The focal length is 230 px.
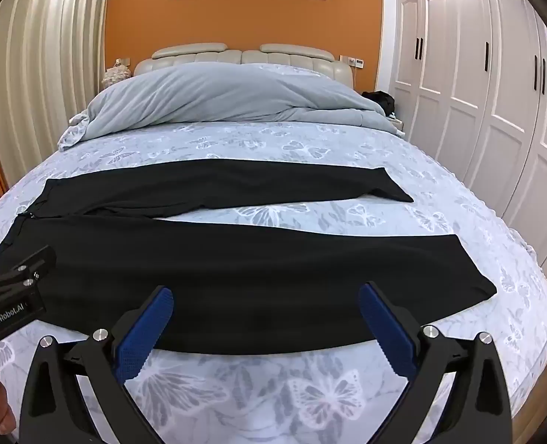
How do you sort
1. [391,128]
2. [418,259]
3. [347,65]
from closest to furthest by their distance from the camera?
1. [418,259]
2. [391,128]
3. [347,65]

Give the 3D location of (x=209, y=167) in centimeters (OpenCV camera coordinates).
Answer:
(-13.4, -11.4, 45.8)

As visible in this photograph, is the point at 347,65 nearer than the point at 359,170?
No

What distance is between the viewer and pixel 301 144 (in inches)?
26.84

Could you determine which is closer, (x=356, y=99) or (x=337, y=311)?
(x=337, y=311)

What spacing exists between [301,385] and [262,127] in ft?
2.722

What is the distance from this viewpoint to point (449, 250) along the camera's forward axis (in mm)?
313

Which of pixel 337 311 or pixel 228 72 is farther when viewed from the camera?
pixel 228 72

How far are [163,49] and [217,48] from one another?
0.484m

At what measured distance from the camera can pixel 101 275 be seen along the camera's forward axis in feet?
0.717

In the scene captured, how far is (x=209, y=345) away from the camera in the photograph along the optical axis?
18.8 centimetres

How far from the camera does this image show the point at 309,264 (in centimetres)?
26.7

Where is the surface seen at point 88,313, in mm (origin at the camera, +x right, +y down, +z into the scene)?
(-210, 106, 180)

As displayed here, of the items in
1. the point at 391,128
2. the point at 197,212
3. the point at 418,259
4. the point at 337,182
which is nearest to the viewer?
the point at 418,259

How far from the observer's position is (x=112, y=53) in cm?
134.2

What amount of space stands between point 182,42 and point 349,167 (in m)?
1.934

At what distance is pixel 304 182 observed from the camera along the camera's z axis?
44.4 cm

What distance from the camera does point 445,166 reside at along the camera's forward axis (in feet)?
4.198

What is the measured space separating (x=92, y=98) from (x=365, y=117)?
2.313 meters

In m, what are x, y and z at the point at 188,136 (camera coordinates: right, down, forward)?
(-0.289, -0.292, 0.701)

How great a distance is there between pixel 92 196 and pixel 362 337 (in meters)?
0.499

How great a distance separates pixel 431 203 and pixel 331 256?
0.362 meters

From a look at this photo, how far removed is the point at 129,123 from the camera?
757 mm
